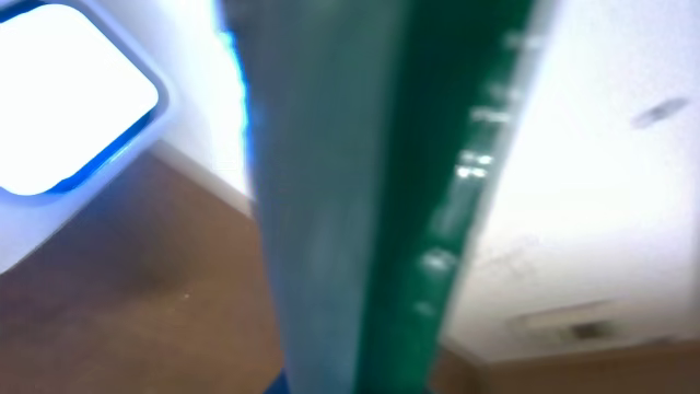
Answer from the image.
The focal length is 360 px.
Of point (225, 50) and point (43, 129), the more remote from the camera is point (225, 50).
Point (193, 325) sits 268 millimeters from the camera.
The distance from point (193, 325) to point (256, 276) is 79 millimeters.
When point (256, 276) and point (181, 122) are compared by distance to the camera, the closer is point (181, 122).
